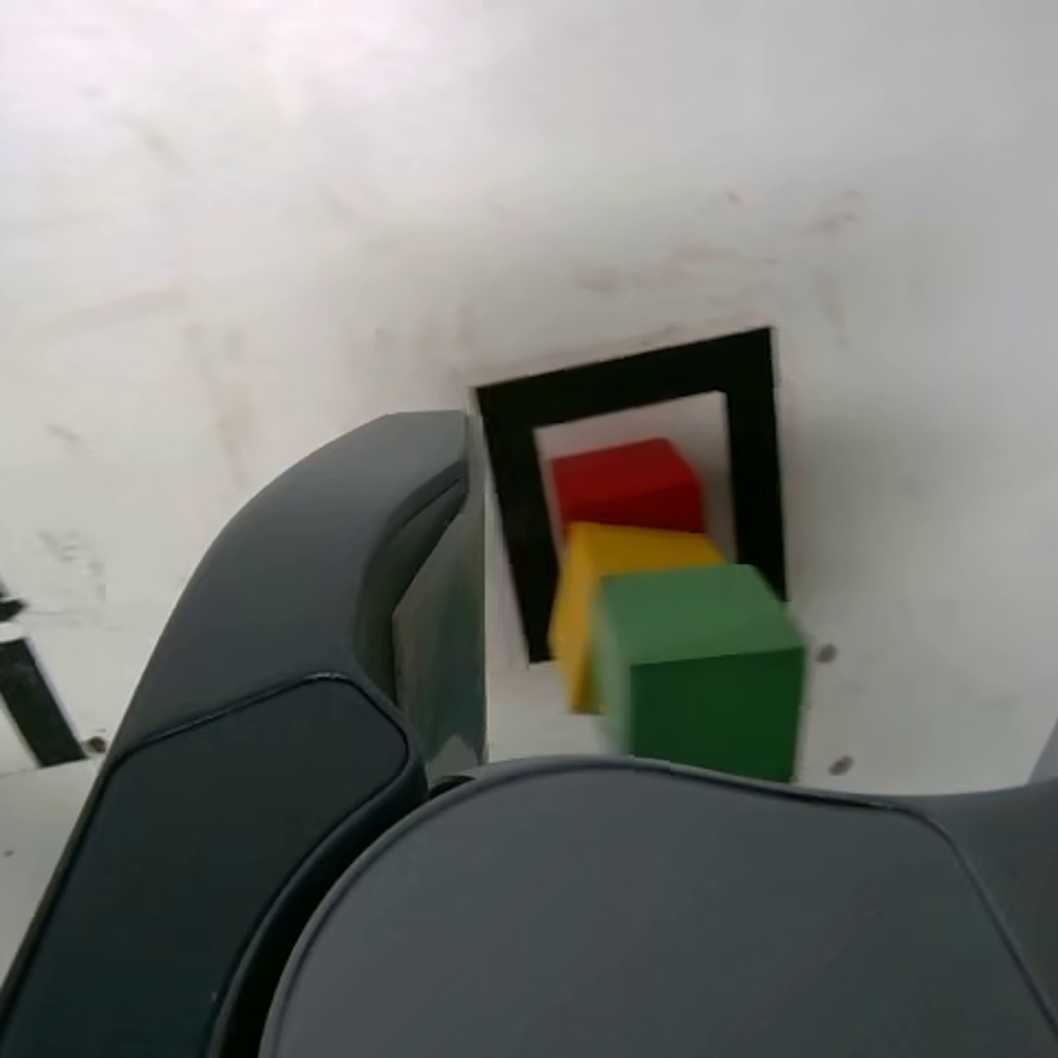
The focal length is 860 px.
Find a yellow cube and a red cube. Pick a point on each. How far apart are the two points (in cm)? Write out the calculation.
Yellow cube: at (598, 549), depth: about 23.0 cm
Red cube: at (642, 486), depth: about 24.9 cm
Difference across the image: about 2.4 cm
Depth difference = 24.9 - 23.0 = 1.9 cm
Total distance = sqrt(difference across the image^2 + depth difference^2) = sqrt(2.4^2 + 1.9^2) = 3.1 cm
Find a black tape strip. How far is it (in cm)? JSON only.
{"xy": [9, 662], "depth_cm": 30.9}
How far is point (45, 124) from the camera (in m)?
0.24
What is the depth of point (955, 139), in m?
0.24
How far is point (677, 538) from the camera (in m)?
0.24
